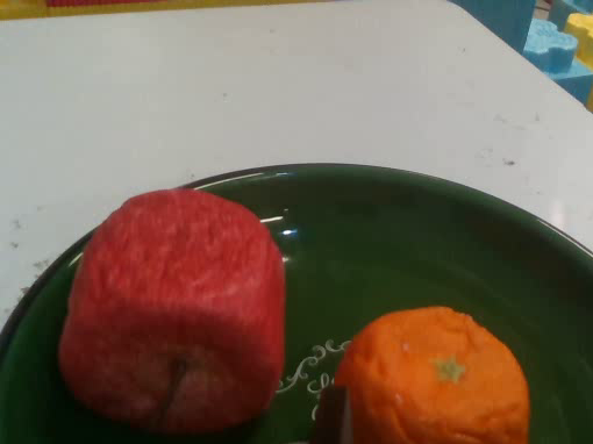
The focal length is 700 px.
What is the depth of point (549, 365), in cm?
26.7
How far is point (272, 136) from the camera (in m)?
0.380
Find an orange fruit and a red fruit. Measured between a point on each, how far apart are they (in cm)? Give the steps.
Orange fruit: at (437, 388), depth ≈ 19.4 cm
Red fruit: at (171, 345), depth ≈ 19.7 cm
Difference in the image plane ≈ 7.5 cm
Depth difference = 19.7 − 19.4 = 0.3 cm
Distance = √(difference in the image plane² + depth difference²) = √(7.5² + 0.3²) = 7.5 cm
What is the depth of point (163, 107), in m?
0.387
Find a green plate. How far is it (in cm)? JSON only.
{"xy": [376, 241], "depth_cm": 30.4}
